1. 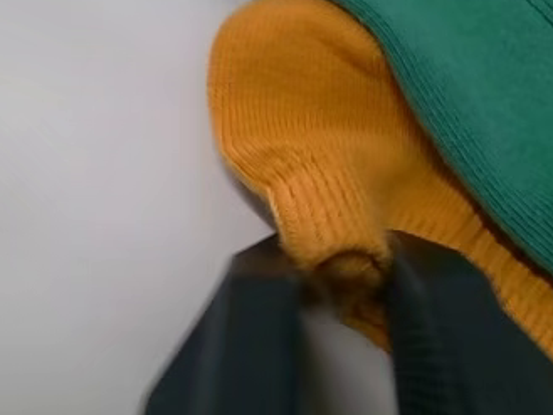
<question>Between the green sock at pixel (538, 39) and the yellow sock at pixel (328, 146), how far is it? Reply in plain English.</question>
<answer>The Euclidean distance from the yellow sock at pixel (328, 146) to the green sock at pixel (538, 39) measures 56 millimeters.</answer>
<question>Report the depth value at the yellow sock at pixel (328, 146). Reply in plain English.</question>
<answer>In camera coordinates, the yellow sock at pixel (328, 146) has a depth of 104 millimeters.</answer>
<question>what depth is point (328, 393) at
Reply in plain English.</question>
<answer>The distance between the lens and point (328, 393) is 93 millimeters.</answer>
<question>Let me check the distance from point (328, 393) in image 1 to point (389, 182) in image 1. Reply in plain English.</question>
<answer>Measured point to point, point (328, 393) in image 1 and point (389, 182) in image 1 are 35 millimeters apart.</answer>
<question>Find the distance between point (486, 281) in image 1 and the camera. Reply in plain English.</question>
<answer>The z-distance from the camera to point (486, 281) in image 1 is 79 millimeters.</answer>
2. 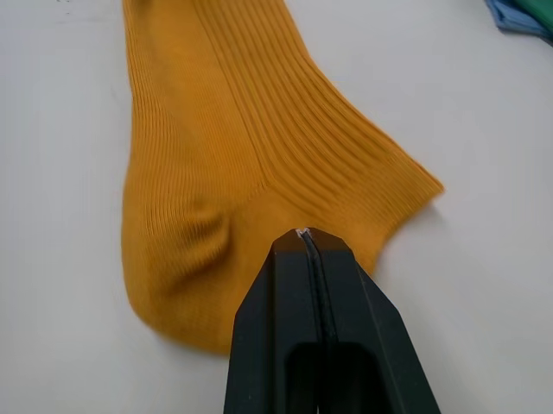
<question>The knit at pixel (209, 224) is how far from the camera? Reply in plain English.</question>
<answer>Seen from the camera, the knit at pixel (209, 224) lies at a depth of 97 millimeters.</answer>
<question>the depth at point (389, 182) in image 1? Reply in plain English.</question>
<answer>The range from the camera to point (389, 182) in image 1 is 107 millimeters.</answer>
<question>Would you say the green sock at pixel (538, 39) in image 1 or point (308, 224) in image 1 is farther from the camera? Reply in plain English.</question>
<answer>Of the two, the green sock at pixel (538, 39) in image 1 and point (308, 224) in image 1, the farther is the green sock at pixel (538, 39) in image 1.</answer>
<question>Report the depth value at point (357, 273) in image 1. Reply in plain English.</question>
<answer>The estimated depth of point (357, 273) in image 1 from the camera is 91 millimeters.</answer>
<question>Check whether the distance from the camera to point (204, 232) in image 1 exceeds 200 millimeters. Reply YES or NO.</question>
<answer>NO</answer>
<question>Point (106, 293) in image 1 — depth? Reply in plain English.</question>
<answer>Point (106, 293) in image 1 is at a depth of 96 millimeters.</answer>
